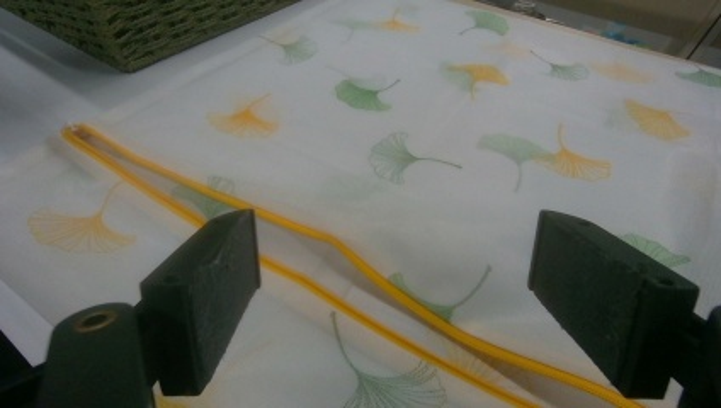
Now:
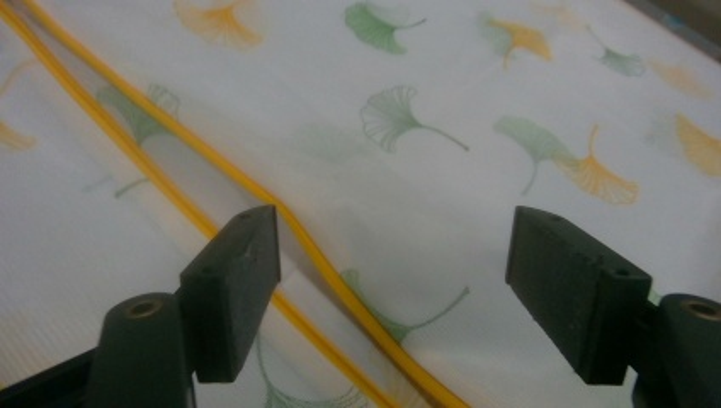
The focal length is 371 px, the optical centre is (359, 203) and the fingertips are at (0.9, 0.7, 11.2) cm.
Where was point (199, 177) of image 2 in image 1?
[263, 234]
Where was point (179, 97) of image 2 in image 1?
[232, 181]
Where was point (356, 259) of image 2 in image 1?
[397, 265]
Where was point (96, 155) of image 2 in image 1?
[182, 236]
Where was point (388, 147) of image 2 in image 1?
[397, 180]
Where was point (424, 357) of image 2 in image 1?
[470, 327]
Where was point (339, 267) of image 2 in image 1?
[385, 274]
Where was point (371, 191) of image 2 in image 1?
[394, 214]
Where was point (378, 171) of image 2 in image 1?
[395, 199]
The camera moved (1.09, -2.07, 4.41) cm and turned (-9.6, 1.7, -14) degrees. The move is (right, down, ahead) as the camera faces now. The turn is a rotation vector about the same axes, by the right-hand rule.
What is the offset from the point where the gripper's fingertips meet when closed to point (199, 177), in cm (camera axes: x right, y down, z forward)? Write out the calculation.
Match in image 1: (263, 234)
Lens distortion: small
Corrected for the turn = (263, 234) rotated by (9.6, -1.7, 14) degrees = (254, 146)
Shift in x = 254 - 199 = 55 px
Pixels from centre = 254 - 359 = -105 px
Depth = (focal length × move right - pixels from centre × move ahead) / shift = (371 × 1.09 - (-105) × 4.41) / 55 = (404.39 - (-463.05)) / 55 = 867.44 / 55 = 15.8 cm
Right of the camera = (x - centre x) × depth / focal length = (199 - 359) × 15.8 / 371 = -6.8 cm
Down from the camera = (y - centre y) × depth / focal length = (177 - 203) × 15.8 / 371 = -1.1 cm
Offset = (right, down, depth) - fingertips = (-6.8, -1.1, 15.8) - (0.9, 0.7, 11.2) = (-7.7, -1.8, 4.6) cm
Between the fingers? no
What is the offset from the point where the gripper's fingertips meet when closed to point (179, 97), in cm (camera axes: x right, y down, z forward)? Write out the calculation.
Match in image 1: (232, 181)
Lens distortion: small
Corrected for the turn = (232, 181) rotated by (9.6, -1.7, 14) degrees = (233, 84)
Shift in x = 233 - 179 = 54 px
Pixels from centre = 233 - 359 = -126 px
Depth = (focal length × move right - pixels from centre × move ahead) / shift = (371 × 1.09 - (-126) × 4.41) / 54 = (404.39 - (-555.66)) / 54 = 960.05 / 54 = 17.8 cm
Right of the camera = (x - centre x) × depth / focal length = (179 - 359) × 17.8 / 371 = -8.6 cm
Down from the camera = (y - centre y) × depth / focal length = (97 - 203) × 17.8 / 371 = -5.1 cm
Offset = (right, down, depth) - fingertips = (-8.6, -5.1, 17.8) - (0.9, 0.7, 11.2) = (-9.5, -5.8, 6.6) cm
Between the fingers? no
